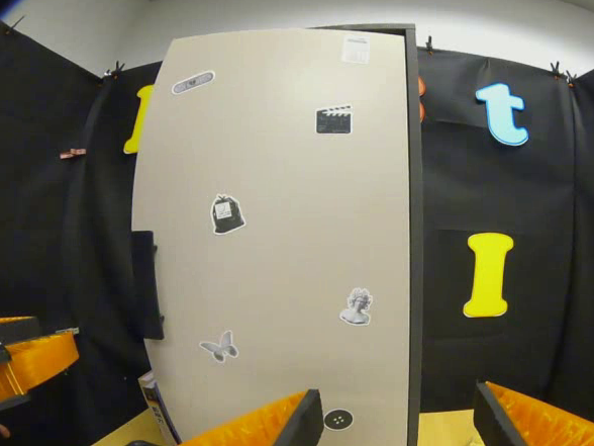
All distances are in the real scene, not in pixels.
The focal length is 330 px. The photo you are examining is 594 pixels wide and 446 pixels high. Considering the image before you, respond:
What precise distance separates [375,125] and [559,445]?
0.33 m

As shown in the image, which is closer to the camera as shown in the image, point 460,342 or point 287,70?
point 287,70

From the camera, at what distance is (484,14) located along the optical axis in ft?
2.65

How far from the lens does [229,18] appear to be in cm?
95.6

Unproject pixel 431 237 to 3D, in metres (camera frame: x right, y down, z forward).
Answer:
(0.335, 0.038, 0.757)

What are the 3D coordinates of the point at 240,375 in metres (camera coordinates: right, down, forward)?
(-0.067, 0.171, 0.296)

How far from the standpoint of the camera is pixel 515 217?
2.337 ft

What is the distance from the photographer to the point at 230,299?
0.986ft

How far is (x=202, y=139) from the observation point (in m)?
0.31

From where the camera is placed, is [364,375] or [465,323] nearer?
[364,375]

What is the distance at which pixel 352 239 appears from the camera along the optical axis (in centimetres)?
30.8

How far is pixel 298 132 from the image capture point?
1.027ft

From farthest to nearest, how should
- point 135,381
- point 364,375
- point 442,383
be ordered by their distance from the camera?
point 135,381
point 442,383
point 364,375

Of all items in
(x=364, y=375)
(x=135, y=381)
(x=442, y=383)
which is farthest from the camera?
(x=135, y=381)

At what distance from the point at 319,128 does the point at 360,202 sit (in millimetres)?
94

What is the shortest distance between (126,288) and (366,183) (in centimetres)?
85.8

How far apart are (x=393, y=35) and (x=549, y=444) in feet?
1.46

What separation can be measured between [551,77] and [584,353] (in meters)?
1.00

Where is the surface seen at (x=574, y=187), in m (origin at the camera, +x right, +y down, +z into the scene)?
(0.776, -0.138, 0.672)

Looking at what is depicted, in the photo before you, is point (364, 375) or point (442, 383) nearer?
point (364, 375)

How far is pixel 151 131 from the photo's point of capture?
12.14 inches

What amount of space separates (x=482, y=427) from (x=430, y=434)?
0.60 m

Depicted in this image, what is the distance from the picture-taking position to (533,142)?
713 mm
